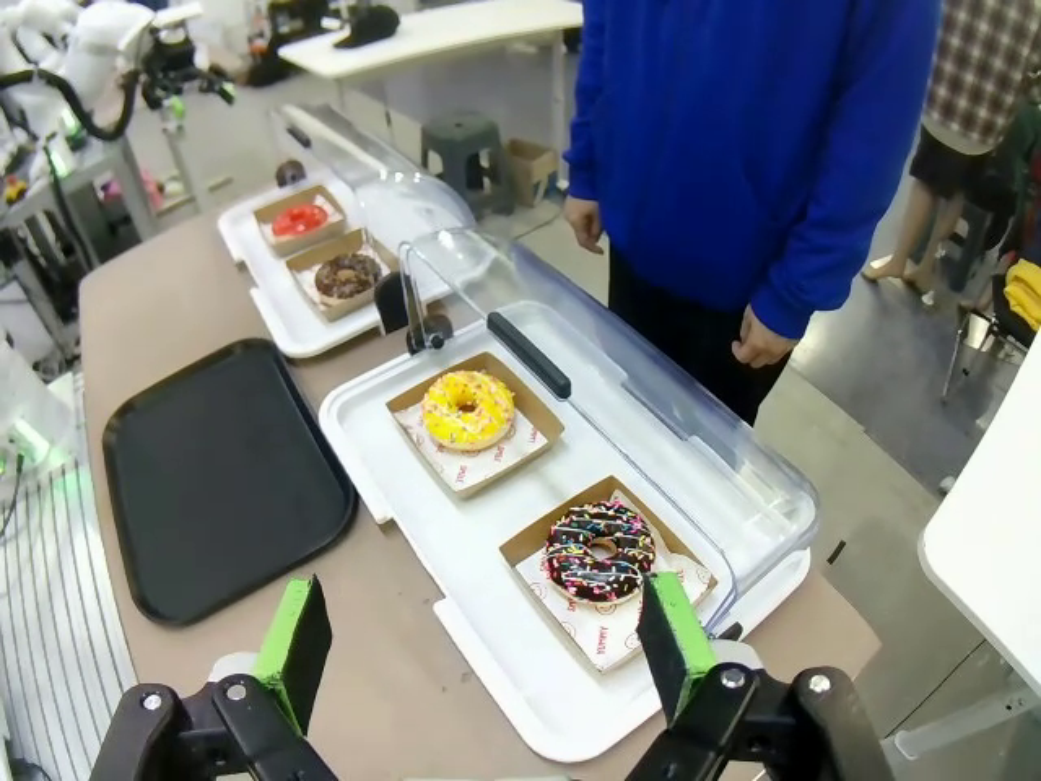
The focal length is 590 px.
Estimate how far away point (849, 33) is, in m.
0.404
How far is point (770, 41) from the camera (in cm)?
44.1
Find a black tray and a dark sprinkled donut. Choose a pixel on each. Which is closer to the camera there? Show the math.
Black tray: at (230, 487), depth ≈ 57.7 cm
Dark sprinkled donut: at (605, 524), depth ≈ 49.0 cm
Compare the depths: 49.0 < 57.7
Closer: dark sprinkled donut
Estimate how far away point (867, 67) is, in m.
0.417
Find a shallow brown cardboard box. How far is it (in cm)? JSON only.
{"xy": [482, 362], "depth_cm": 65.0}
